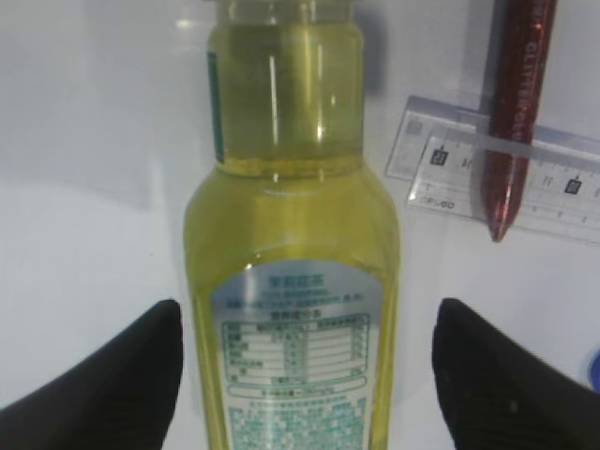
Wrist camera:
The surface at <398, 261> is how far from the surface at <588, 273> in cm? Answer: I get 8.2 centimetres.
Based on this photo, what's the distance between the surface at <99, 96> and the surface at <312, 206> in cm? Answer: Approximately 8.7 centimetres.
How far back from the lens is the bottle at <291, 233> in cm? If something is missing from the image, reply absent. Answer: Roughly 11.0 centimetres.
